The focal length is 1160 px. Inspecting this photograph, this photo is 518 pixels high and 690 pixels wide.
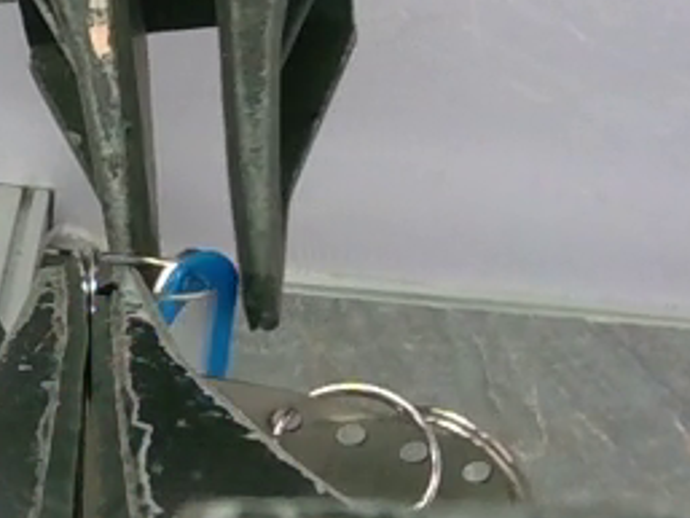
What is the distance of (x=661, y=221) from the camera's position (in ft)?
2.729

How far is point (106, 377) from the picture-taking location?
0.344 feet

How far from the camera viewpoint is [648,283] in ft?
2.828

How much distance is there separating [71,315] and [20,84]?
2.076 feet

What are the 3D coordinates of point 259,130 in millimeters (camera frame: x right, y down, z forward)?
(-13, -19, 170)

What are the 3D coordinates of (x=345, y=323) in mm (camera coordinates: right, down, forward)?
(-4, 38, 717)

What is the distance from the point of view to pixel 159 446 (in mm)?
88

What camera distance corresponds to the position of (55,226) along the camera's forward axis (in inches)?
29.99

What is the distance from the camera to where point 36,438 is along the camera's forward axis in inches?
3.48

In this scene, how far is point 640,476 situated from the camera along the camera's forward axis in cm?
66.0

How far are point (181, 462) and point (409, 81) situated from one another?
677 millimetres

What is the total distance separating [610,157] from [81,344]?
2.346 feet

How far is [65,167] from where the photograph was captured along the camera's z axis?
0.758m

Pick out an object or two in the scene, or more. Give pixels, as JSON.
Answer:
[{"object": "blue key", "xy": [202, 304]}]
